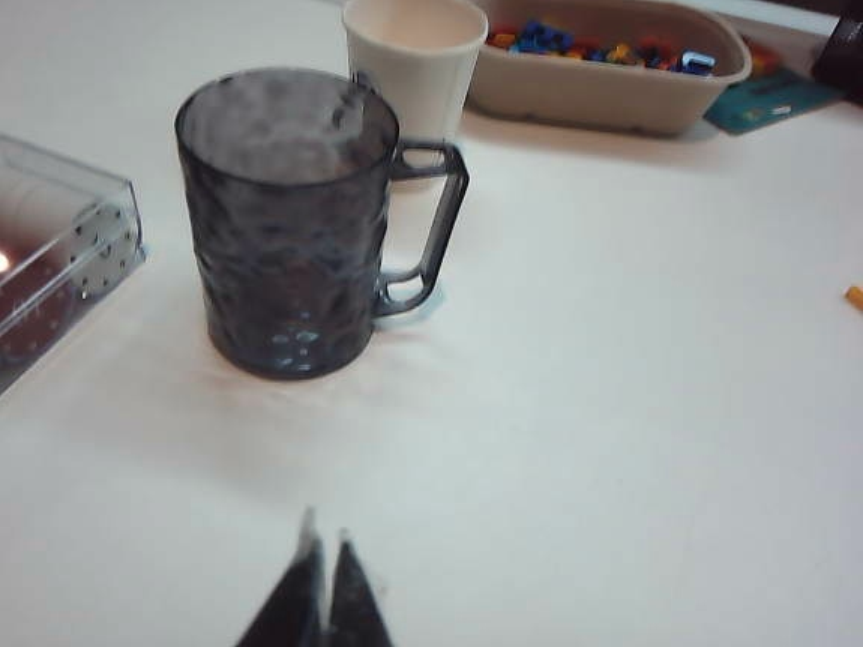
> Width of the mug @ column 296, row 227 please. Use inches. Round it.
About 4in.
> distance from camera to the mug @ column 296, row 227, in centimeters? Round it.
About 22cm.
